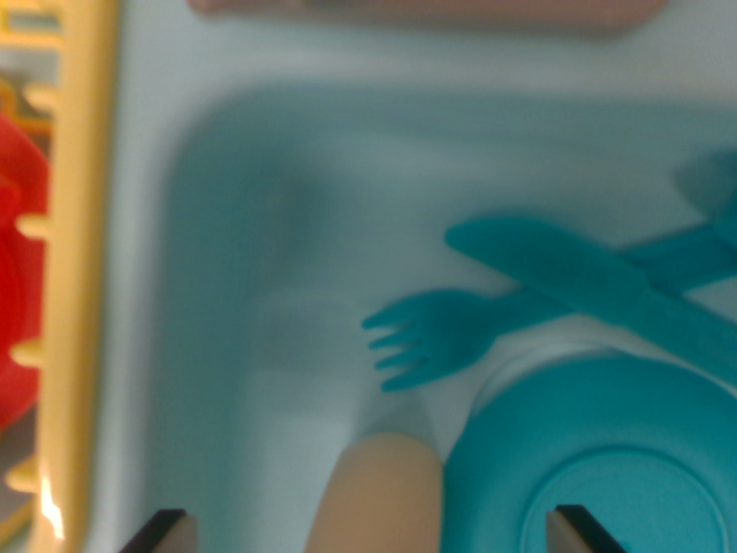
1. I'm trying to figure out if pixel (149, 226) or pixel (699, 267) is closer to the camera. Which?
pixel (149, 226)
2. Along the camera's viewing axis, how much farther is pixel (427, 343) than pixel (210, 278), in cm? Number only.
2.9
3. Looking at this photo, what's the depth of pixel (659, 100), in cm? Number only.
13.4
4. Compute the depth of pixel (373, 510) in camera coordinates. I need it in cm. Number only.
15.0
5. Guess how far pixel (340, 24) is from the lens. I need it in cm. Number only.
12.9
6. Quick check: how far is pixel (210, 278) from pixel (659, 100), in cm? Number only.
10.3
